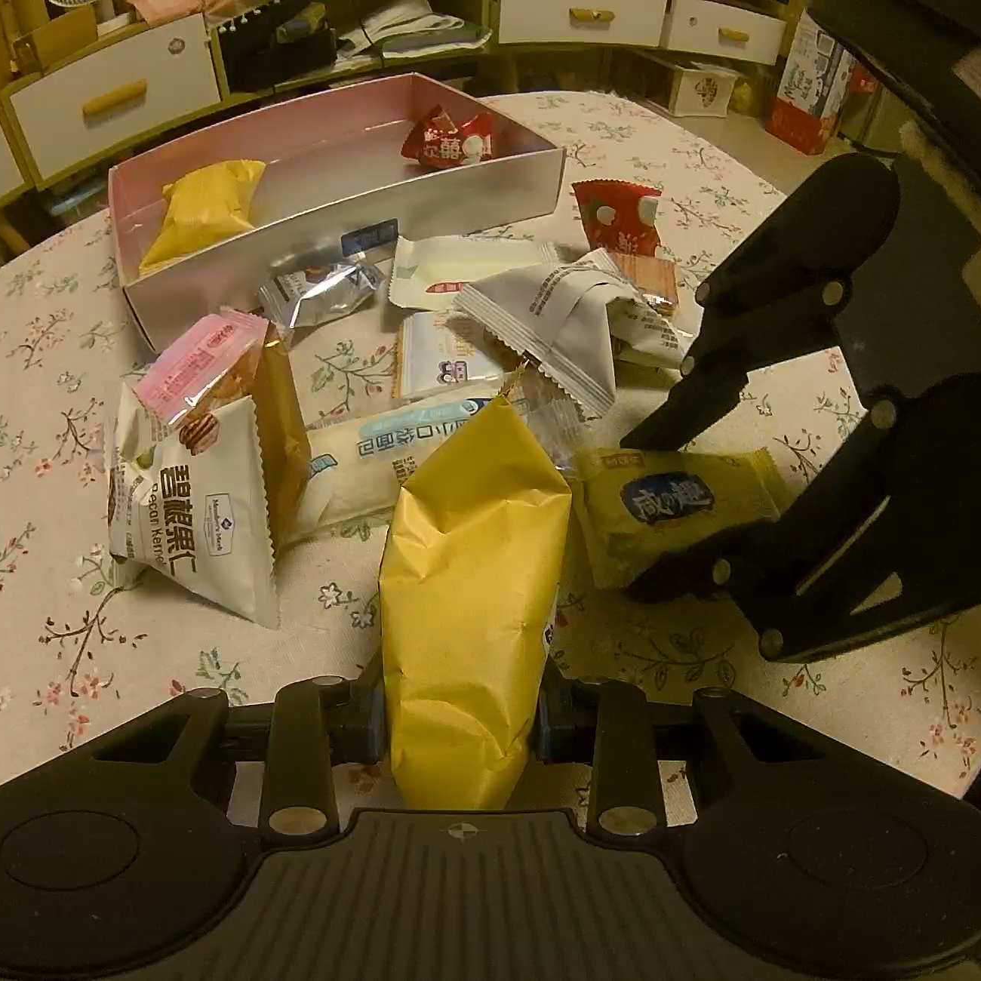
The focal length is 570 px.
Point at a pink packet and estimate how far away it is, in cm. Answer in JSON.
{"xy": [199, 370], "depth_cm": 21.8}
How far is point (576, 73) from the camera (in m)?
1.127
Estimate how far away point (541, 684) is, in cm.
11.6
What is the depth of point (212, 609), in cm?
19.4
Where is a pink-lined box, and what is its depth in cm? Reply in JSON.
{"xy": [342, 203], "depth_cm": 24.2}
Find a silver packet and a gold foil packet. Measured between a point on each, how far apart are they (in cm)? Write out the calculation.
Silver packet: at (320, 290), depth ≈ 24.7 cm
Gold foil packet: at (471, 604), depth ≈ 11.8 cm
Gap across the image ≈ 14.5 cm
Depth gap = 24.7 − 11.8 = 12.9 cm
Straight-line distance = √(gap across the image² + depth gap²) = √(14.5² + 12.9²) = 19.4 cm
